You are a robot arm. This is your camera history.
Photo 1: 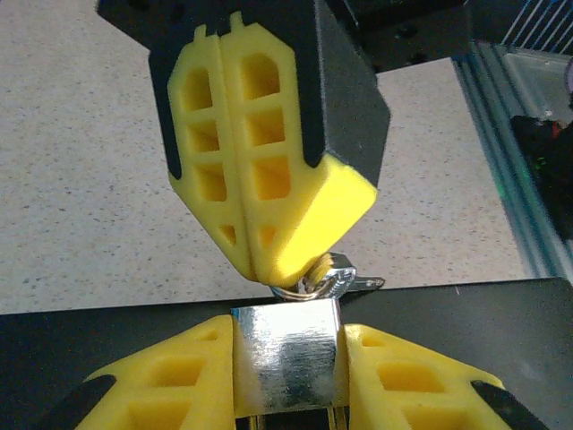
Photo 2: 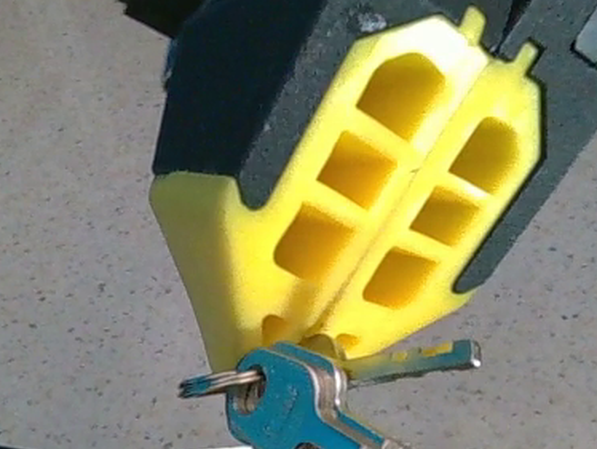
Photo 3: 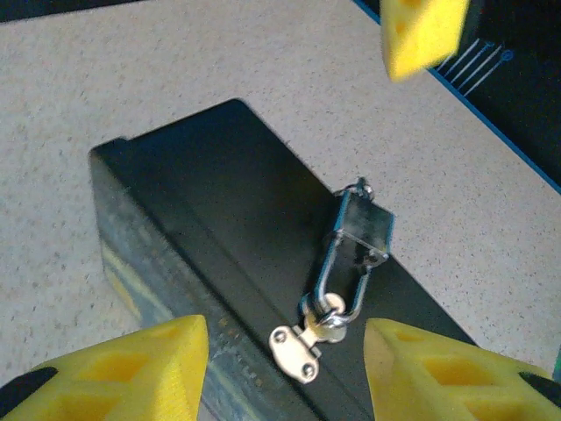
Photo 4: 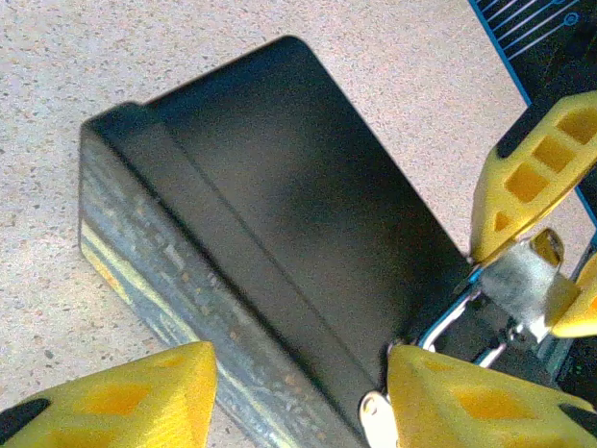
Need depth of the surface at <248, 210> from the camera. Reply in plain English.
The camera is 113 millimeters from the surface at <248, 210>.
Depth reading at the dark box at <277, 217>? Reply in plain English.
Looks like 117 millimeters.
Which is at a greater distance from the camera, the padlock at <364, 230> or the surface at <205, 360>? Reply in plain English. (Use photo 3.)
Probably the padlock at <364, 230>.
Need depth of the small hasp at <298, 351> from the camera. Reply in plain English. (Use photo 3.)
Close to 130 millimeters.
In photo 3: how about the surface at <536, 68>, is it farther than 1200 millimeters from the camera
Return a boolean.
false
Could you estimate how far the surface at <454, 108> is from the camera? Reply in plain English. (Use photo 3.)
Close to 621 millimeters.
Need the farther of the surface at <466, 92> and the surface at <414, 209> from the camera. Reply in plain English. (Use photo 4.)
The surface at <466, 92> is further away.
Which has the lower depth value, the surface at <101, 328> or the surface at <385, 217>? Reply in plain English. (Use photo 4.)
Looks like the surface at <385, 217>.
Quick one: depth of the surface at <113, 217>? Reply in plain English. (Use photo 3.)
170 millimeters from the camera.
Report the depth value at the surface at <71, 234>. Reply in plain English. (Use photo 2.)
The camera is 418 millimeters from the surface at <71, 234>.
